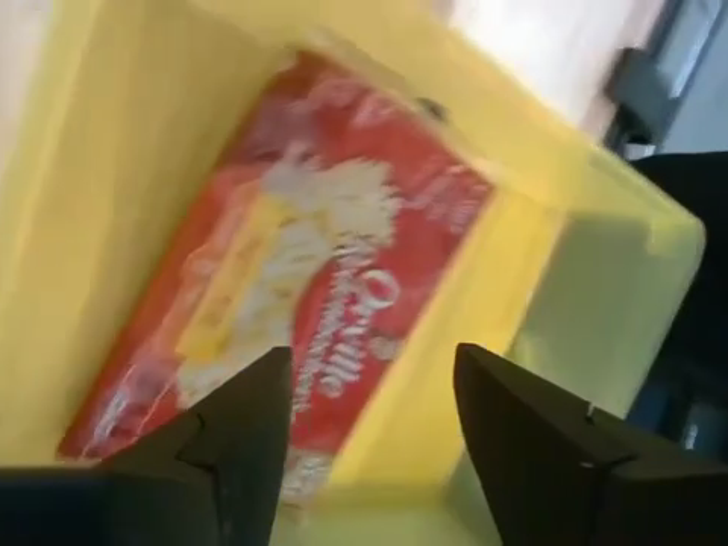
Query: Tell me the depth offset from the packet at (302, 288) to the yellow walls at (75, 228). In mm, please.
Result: About -38 millimetres.
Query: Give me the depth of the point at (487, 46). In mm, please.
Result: About 217 millimetres.
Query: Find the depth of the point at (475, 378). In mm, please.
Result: About 94 millimetres.
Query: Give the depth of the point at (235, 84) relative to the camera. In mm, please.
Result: About 161 millimetres.
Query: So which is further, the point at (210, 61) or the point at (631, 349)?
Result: The point at (631, 349).
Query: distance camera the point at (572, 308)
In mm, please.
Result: About 258 millimetres.
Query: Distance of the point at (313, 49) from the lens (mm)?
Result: About 173 millimetres.
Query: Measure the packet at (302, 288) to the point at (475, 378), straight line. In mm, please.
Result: About 100 millimetres.
